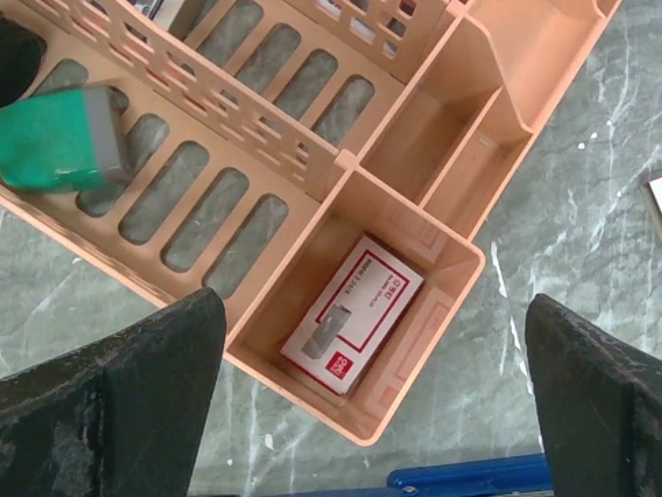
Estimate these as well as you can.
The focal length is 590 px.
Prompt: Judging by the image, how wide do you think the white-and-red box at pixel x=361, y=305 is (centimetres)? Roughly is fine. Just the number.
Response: 4

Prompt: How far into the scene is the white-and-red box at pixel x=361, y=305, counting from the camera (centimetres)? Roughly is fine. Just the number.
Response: 28

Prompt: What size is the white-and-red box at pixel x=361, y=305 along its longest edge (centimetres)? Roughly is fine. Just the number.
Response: 7

